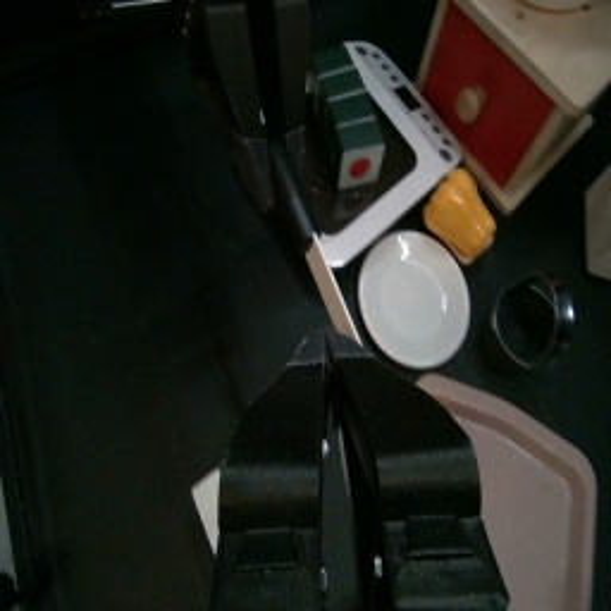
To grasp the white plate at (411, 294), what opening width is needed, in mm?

99 millimetres, roughly.

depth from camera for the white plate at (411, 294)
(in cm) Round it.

The camera is 33 centimetres from the white plate at (411, 294).

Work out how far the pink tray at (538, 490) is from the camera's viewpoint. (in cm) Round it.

Looks like 29 centimetres.

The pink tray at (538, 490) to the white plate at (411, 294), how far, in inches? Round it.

Roughly 6 inches.

